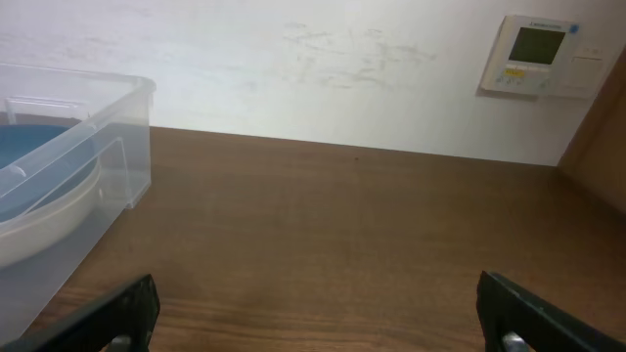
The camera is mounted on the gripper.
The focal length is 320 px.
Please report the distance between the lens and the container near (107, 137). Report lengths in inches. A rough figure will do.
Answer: 12 in
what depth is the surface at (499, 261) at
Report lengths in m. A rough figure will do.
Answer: 0.38 m
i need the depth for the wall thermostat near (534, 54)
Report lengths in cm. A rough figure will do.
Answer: 53 cm
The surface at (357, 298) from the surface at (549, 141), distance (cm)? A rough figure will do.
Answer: 56 cm
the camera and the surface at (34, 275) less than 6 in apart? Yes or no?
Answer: no
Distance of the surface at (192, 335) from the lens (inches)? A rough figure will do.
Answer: 10 in
